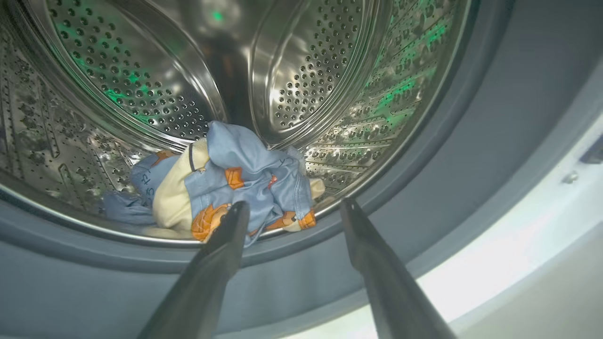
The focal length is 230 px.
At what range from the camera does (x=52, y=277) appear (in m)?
0.13

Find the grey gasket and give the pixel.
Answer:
(448,141)

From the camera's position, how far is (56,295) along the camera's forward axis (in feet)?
0.41

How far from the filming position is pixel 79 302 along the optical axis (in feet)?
0.42
